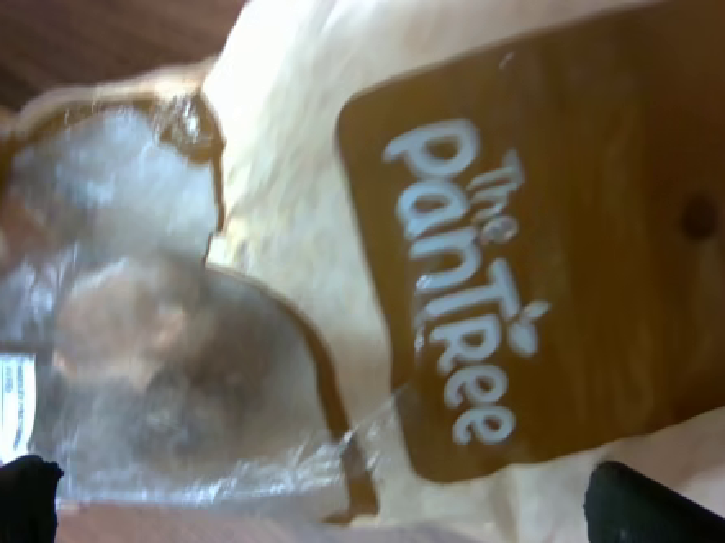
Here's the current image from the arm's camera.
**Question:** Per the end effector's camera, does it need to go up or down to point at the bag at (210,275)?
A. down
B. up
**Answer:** B

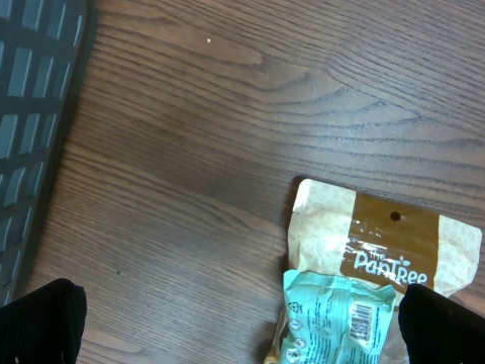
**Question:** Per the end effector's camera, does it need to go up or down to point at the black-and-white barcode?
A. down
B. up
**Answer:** A

